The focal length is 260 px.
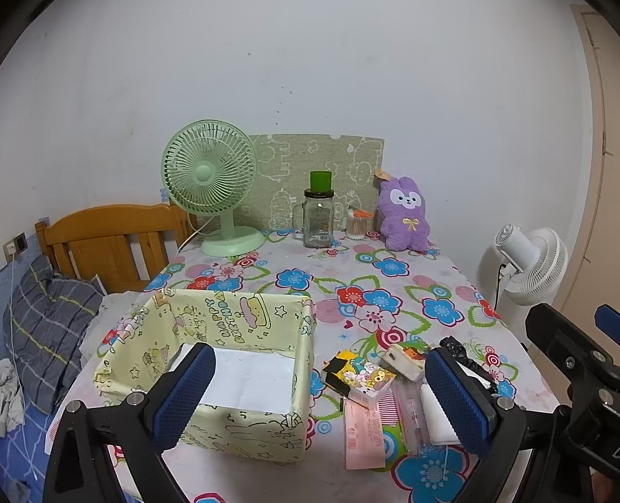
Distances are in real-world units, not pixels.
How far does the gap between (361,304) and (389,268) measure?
15.6 centimetres

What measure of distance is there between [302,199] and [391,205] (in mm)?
256

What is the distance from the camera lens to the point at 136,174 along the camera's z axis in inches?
26.82

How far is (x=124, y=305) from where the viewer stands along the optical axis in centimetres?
52.8

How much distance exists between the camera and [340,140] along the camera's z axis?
66.7cm

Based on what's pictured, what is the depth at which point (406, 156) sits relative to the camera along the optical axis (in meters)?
0.68

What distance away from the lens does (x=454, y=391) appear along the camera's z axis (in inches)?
2.88

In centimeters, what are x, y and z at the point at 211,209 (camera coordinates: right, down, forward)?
(-21.9, -9.6, 53.3)

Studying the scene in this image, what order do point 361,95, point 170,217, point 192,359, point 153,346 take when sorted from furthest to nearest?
1. point 170,217
2. point 361,95
3. point 153,346
4. point 192,359

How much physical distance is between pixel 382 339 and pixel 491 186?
2.376 ft

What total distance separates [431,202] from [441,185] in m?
0.06

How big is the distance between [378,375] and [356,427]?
0.07 metres

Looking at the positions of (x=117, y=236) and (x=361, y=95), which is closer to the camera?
(x=361, y=95)

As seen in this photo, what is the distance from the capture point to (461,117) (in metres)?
0.61

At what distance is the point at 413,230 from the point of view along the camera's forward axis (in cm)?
61.5

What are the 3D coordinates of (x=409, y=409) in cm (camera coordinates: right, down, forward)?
(11.1, 17.6, 23.2)

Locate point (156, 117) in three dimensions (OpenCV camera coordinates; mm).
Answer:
(-478, -429, 611)

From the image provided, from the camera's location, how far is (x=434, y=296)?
1.447 ft

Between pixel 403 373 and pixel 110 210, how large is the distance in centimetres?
96.1

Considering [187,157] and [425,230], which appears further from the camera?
[425,230]

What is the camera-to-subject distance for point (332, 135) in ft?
2.17

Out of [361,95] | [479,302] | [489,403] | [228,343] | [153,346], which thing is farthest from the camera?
[361,95]

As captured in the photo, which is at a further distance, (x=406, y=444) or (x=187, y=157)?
(x=187, y=157)
